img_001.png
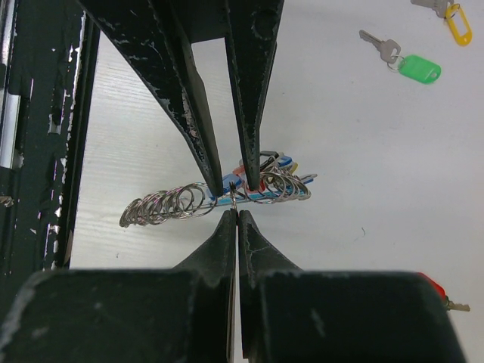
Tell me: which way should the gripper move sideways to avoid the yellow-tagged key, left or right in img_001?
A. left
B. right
A

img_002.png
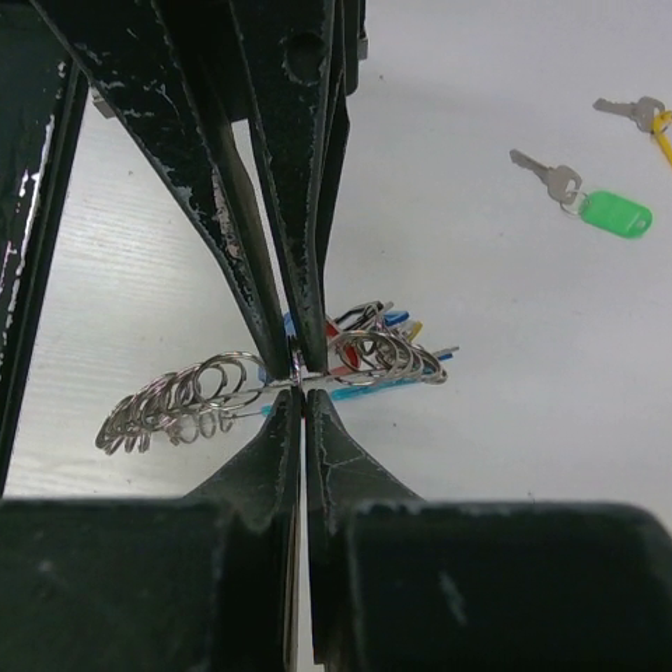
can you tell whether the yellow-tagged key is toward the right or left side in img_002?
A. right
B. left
A

